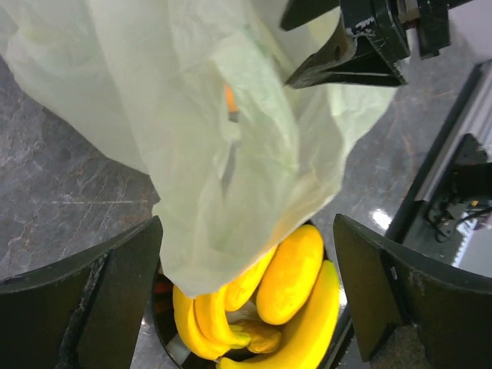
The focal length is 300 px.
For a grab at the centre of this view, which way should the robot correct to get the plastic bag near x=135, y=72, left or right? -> left
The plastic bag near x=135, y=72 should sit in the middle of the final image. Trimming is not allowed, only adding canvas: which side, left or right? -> left
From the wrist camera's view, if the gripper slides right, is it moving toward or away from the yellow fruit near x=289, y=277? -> toward
